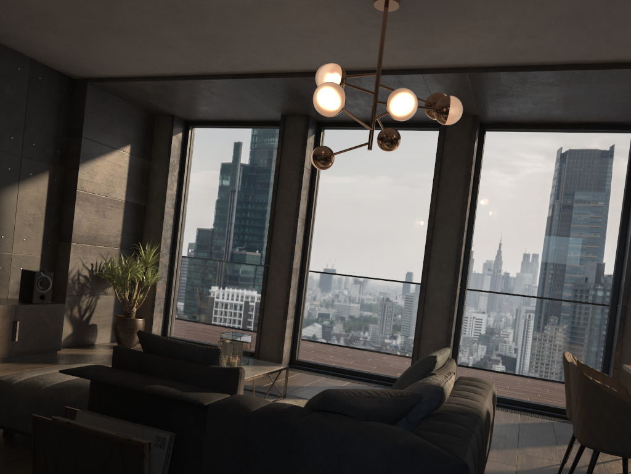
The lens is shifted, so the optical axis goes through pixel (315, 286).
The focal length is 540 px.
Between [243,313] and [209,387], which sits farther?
[243,313]

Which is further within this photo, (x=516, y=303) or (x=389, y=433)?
(x=516, y=303)

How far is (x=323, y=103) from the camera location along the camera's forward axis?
3.05 m

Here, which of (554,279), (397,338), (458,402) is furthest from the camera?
(397,338)

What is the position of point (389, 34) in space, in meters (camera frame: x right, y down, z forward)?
(0.57, -1.92, 4.15)

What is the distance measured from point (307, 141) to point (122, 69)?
2.11 metres

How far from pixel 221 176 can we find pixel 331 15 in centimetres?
351

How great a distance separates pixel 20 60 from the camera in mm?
5526

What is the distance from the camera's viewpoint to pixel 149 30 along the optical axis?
15.1 feet

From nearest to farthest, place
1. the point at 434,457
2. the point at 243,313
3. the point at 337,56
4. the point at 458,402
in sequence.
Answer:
the point at 434,457 < the point at 458,402 < the point at 337,56 < the point at 243,313

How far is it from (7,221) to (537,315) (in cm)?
560

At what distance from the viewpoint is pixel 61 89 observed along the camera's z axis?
237 inches

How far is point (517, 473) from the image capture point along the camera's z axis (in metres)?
3.69

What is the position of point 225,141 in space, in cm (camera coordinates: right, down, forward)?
(-118, -190, 713)

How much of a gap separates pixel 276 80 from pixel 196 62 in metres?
0.78

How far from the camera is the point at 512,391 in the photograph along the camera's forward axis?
19.0 feet

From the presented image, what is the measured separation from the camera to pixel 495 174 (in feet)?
19.4

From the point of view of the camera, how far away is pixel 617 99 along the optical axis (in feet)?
15.8

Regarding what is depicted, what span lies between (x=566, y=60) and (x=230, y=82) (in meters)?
3.12

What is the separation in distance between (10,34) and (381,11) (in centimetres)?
354

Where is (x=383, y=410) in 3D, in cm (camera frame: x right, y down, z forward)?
(31, 56, 245)

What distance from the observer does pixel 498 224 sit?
5.88m
